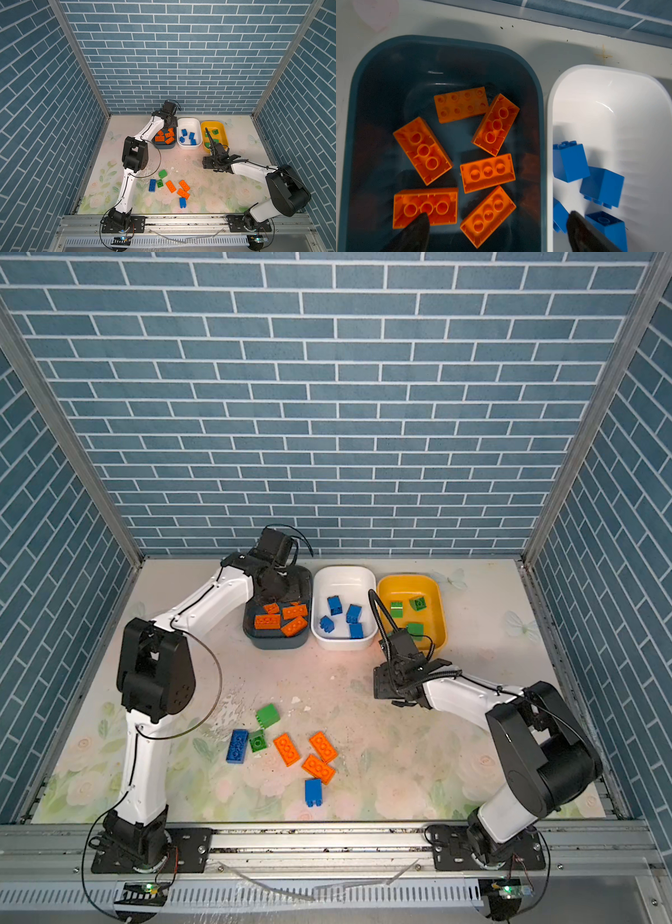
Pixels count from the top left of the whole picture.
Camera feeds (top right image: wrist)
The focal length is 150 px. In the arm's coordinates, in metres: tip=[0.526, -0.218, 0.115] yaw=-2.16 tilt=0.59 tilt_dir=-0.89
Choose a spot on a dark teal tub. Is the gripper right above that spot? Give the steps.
Dark teal tub: at (353, 104)
Spot straight below the gripper: (482, 183)
Error right in the image ≈ -0.107 m
Error up in the image ≈ 0.073 m
Image right, in the arm's axes = (cos(yaw), sin(yaw)) = (cos(-2.16), sin(-2.16)) = (-0.556, -0.831)
Image up, in the arm's axes = (-sin(yaw), cos(yaw)) = (0.831, -0.556)
Move = error right * image right + error up * image up = -0.107 * (-0.556, -0.831) + 0.073 * (0.831, -0.556) = (0.120, 0.048) m
Goal = tip + move = (0.526, -0.218) + (0.120, 0.048) = (0.646, -0.170) m
Distance to move = sqrt(0.120^2 + 0.048^2) = 0.129 m
Lined up (within 0.02 m)? 0.129 >= 0.02, so no
